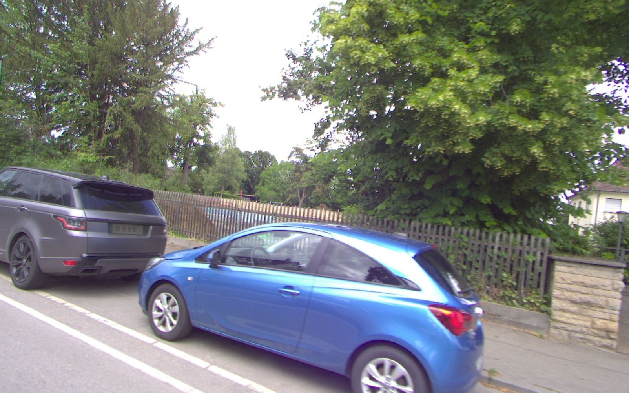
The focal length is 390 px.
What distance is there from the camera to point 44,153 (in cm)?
1608

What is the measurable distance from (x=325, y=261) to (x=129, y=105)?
18790mm

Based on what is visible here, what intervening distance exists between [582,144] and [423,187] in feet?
8.82

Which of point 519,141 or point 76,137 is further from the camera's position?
point 76,137

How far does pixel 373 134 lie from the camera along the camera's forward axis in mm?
6762

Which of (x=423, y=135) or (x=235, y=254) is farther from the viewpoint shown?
(x=423, y=135)

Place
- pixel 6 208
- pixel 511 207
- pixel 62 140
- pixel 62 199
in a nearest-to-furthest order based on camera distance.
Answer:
pixel 62 199, pixel 6 208, pixel 511 207, pixel 62 140

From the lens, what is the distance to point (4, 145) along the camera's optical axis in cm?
1721

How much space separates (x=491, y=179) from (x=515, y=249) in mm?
1281

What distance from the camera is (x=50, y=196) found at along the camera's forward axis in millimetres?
5409

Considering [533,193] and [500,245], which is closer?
[500,245]

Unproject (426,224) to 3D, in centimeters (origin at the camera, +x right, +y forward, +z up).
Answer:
(213, 745, -51)

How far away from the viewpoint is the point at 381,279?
313 cm

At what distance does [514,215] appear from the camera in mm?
7535

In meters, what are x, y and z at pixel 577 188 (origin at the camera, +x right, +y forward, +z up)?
(4.62, 7.03, 0.12)

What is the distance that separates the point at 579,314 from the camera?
592 centimetres

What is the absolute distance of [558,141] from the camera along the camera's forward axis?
5.90 metres

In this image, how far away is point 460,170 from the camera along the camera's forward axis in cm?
738

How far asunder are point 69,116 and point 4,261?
13.0 m

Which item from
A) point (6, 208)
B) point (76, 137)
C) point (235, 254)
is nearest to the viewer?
point (235, 254)

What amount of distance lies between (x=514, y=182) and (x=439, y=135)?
2.61m

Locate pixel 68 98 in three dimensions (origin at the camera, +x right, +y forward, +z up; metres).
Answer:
(-12.02, 18.65, 4.57)

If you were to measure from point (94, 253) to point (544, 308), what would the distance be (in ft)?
22.3
